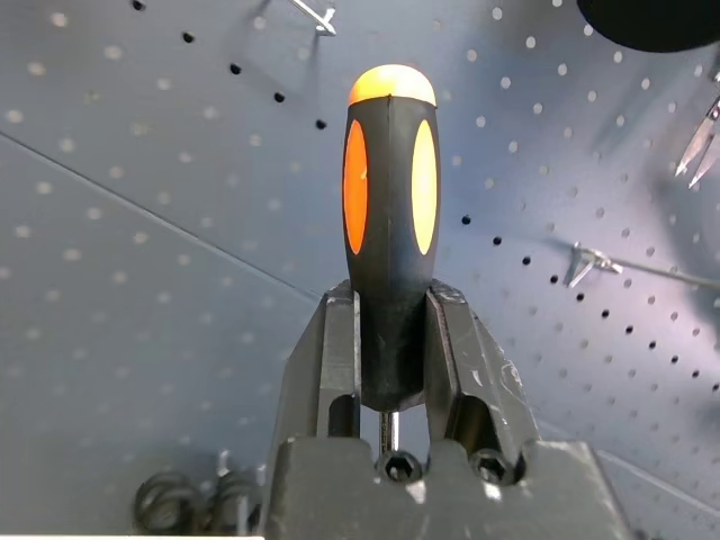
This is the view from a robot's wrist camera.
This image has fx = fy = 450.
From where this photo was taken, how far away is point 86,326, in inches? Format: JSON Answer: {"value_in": 9.1}
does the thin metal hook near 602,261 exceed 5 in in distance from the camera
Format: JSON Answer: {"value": true}
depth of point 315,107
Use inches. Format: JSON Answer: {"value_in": 8.8}
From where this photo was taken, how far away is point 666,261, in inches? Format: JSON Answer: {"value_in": 11.4}
